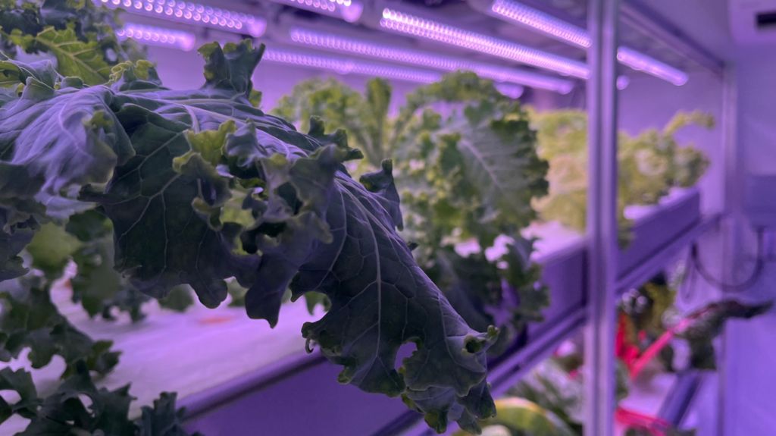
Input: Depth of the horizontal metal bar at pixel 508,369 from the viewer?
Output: 98.4 cm
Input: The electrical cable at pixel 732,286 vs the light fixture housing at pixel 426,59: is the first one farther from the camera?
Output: yep
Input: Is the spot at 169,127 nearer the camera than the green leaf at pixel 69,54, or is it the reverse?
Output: the spot at 169,127
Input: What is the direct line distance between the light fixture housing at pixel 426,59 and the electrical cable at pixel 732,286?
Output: 137.7 cm
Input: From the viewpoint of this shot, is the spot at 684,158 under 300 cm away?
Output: yep
